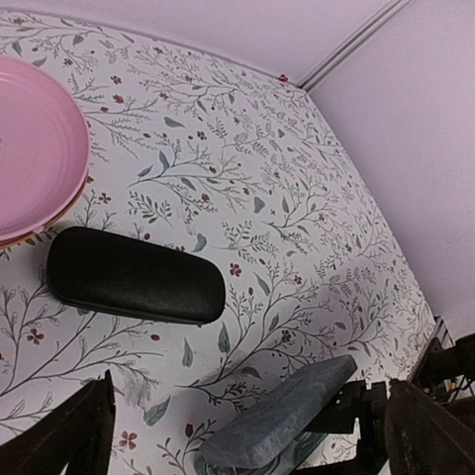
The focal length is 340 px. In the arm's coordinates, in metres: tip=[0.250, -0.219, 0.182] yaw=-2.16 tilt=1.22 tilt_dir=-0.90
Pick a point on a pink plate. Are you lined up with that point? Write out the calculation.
Pink plate: at (11, 139)
Spot straight below the gripper: (92, 420)
Gap right in the picture ≈ -0.140 m
Gap up in the picture ≈ 0.196 m
Picture right, in the arm's axes = (cos(yaw), sin(yaw)) = (cos(-2.16), sin(-2.16)) = (-0.556, -0.831)
Picture up, in the arm's axes = (-sin(yaw), cos(yaw)) = (0.831, -0.556)
Move = gap right × picture right + gap up × picture up = -0.140 × (-0.556, -0.831) + 0.196 × (0.831, -0.556) = (0.241, 0.007) m
New position = tip + move = (0.250, -0.219) + (0.241, 0.007) = (0.491, -0.212) m
Distance to move = √(0.241² + 0.007²) = 0.241 m
Lined up (within 0.02 m)? 0.241 ≥ 0.02, so no
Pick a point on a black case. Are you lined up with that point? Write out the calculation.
Black case: at (99, 271)
Spot straight below the gripper: (92, 420)
Gap right in the picture ≈ -0.024 m, ignoring height (the point only appears right of the landing spot because of the viewpoint)
Gap up in the picture ≈ 0.104 m
Picture right, in the arm's axes = (cos(yaw), sin(yaw)) = (cos(-2.16), sin(-2.16)) = (-0.556, -0.831)
Picture up, in the arm's axes = (-sin(yaw), cos(yaw)) = (0.831, -0.556)
Move = gap right × picture right + gap up × picture up = -0.024 × (-0.556, -0.831) + 0.104 × (0.831, -0.556) = (0.100, -0.038) m
New position = tip + move = (0.250, -0.219) + (0.100, -0.038) = (0.350, -0.257) m
Distance to move = √(0.100² + (-0.038)²) = 0.107 m
Lined up (within 0.02 m)? 0.107 ≥ 0.02, so no
